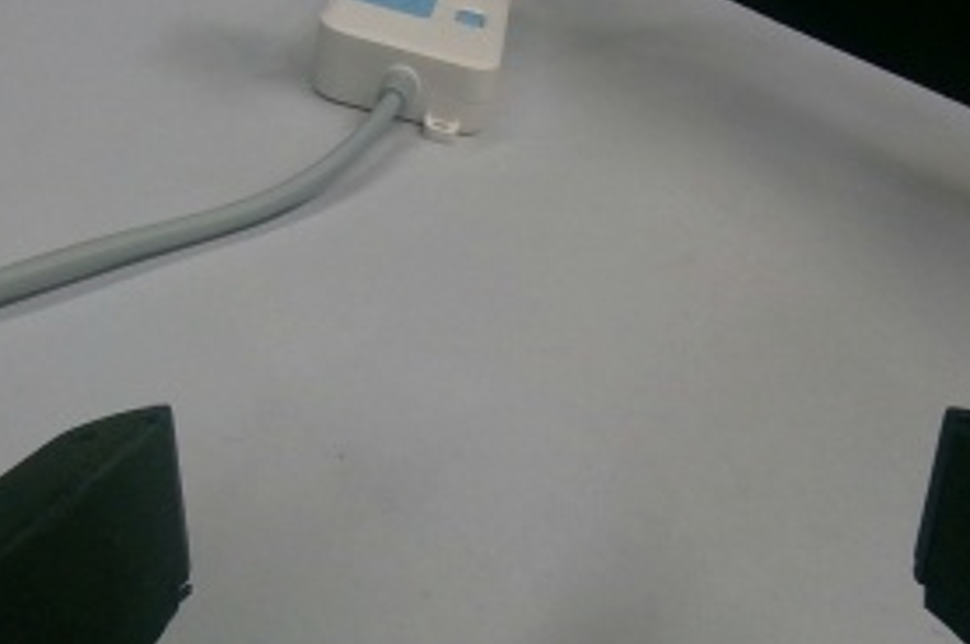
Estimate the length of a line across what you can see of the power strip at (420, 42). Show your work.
True span: about 7.0 cm
Edges: (319, 28), (499, 54)
Apparent span = sqrt((499 - 319)^2 + (54 - 28)^2) = 182 px
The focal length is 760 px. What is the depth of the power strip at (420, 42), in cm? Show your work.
Depth = focal length * true span / apparent span = 760 * 7.0 / 182 = 29.2 cm
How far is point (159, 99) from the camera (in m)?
0.270
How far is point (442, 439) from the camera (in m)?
0.191
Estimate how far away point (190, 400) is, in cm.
18.1
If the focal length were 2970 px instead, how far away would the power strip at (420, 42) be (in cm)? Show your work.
Depth = focal length * true span / apparent span = 2970 * 7.0 / 182 = 114.2 cm
